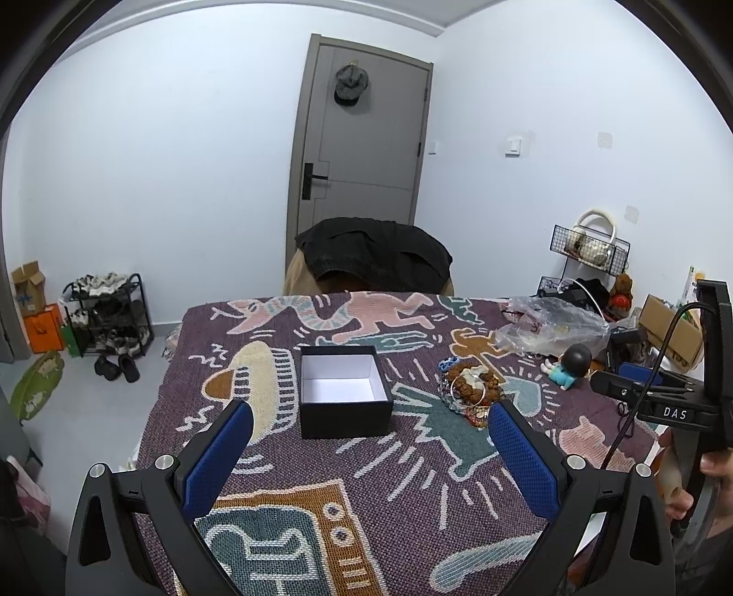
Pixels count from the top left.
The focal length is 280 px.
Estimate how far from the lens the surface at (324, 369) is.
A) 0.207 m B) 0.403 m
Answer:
B
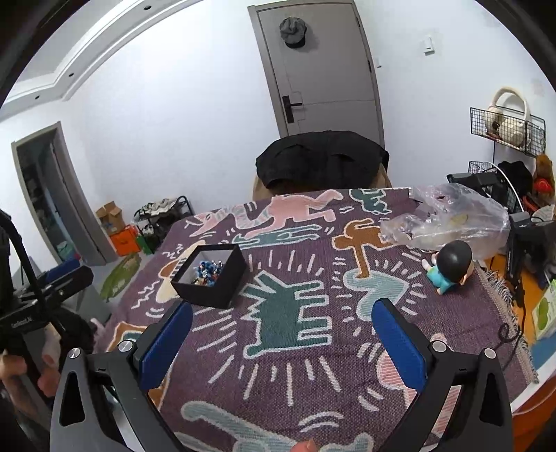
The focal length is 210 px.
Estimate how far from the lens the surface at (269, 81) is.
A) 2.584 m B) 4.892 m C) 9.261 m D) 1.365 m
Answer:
D
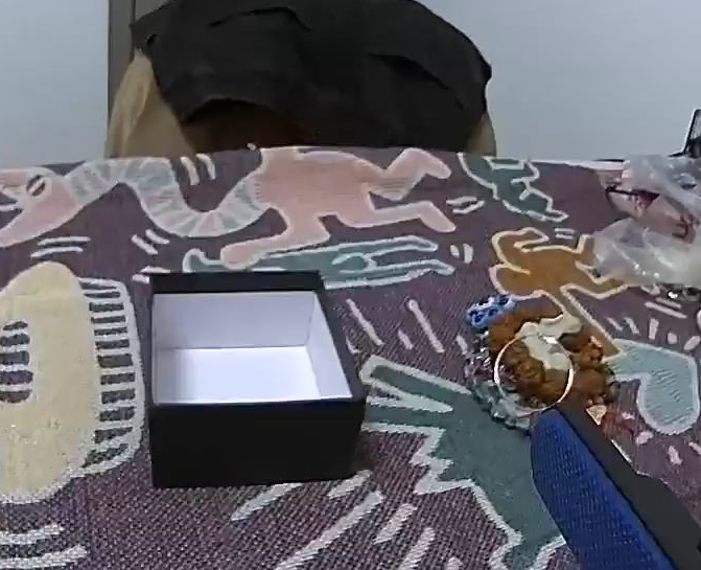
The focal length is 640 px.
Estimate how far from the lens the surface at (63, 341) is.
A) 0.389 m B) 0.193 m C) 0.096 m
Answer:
A
